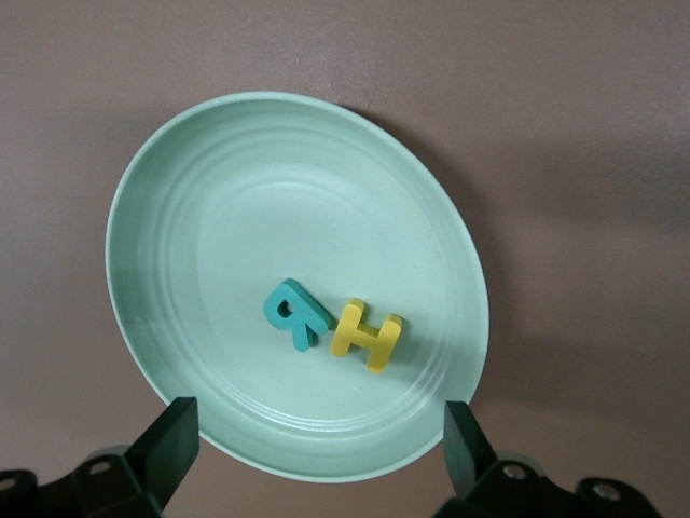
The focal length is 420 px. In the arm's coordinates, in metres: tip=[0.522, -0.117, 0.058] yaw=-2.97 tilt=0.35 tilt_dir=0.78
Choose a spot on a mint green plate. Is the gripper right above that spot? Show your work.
Mint green plate: pixel (260, 189)
Spot straight below the gripper: (360, 350)
Offset right in the image ~ -0.050 m
Offset up in the image ~ 0.084 m
Image right, in the arm's axes = (cos(yaw), sin(yaw)) = (cos(-2.97), sin(-2.97)) = (-0.985, -0.171)
Image up, in the arm's axes = (-sin(yaw), cos(yaw)) = (0.171, -0.985)
Move = offset right * image right + offset up * image up = -0.050 * (-0.985, -0.171) + 0.084 * (0.171, -0.985) = (0.064, -0.074) m
New position = tip + move = (0.522, -0.117) + (0.064, -0.074) = (0.586, -0.191) m
Distance to move = sqrt(0.064**2 + (-0.074)**2) = 0.098 m
Lined up (within 0.02 m)? 0.098 >= 0.02, so no
